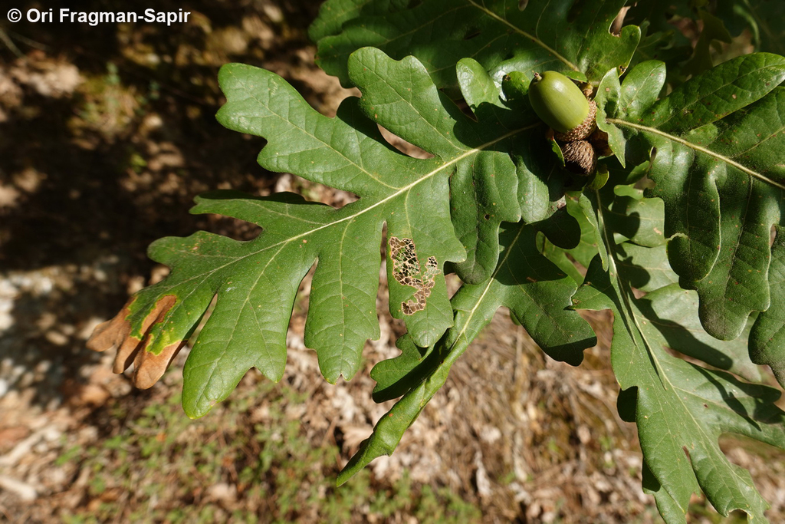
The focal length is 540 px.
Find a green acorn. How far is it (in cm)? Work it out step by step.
Location: (562, 106)
Edges: (534, 73), (588, 135)
Span in the image = sqrt((588 - 534)^2 + (135 - 73)^2) = 82 px
Real span: about 2.1 cm
Distance = focal length * real span / span in the image = 540 * 2.1 / 82 = 13.8 cm
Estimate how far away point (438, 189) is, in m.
0.158
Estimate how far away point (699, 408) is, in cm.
16.8
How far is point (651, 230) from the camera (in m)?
0.176
